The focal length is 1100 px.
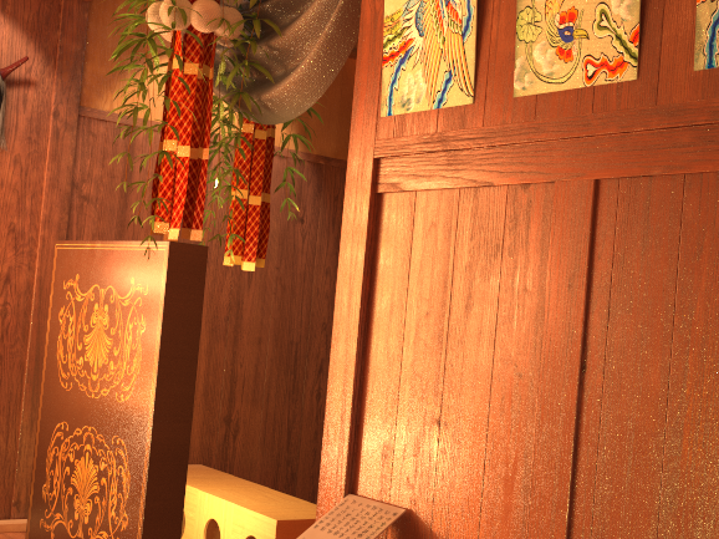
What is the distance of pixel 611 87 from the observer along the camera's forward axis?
8.02ft

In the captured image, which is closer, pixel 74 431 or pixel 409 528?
pixel 409 528

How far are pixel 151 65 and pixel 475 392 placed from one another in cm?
166

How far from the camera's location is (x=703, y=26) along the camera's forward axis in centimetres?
225

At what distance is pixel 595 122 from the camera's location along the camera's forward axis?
8.11ft

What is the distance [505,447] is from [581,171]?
0.68 m

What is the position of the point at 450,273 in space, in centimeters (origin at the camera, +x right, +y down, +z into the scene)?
(24, 1, 285)

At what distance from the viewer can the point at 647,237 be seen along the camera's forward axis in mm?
2354

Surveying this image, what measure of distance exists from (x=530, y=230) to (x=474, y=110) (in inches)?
14.7

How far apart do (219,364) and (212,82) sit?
6.93 ft

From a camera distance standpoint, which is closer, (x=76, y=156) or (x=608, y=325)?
(x=608, y=325)

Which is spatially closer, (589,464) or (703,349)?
(703,349)

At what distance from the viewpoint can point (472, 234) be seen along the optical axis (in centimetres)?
280

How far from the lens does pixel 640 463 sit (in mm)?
2306

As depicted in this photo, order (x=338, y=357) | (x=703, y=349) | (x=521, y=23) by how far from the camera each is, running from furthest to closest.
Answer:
(x=338, y=357) → (x=521, y=23) → (x=703, y=349)

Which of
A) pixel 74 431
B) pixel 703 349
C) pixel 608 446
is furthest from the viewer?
pixel 74 431

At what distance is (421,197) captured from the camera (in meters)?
2.97

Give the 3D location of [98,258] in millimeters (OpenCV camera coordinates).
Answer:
(-916, -39, 3938)

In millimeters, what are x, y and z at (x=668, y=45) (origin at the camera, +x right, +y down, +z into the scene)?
(662, -480, 2330)

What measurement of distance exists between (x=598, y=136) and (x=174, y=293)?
1660 mm

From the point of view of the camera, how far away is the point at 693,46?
2.28 metres

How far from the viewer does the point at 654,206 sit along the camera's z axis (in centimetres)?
235

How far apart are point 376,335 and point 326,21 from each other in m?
1.10
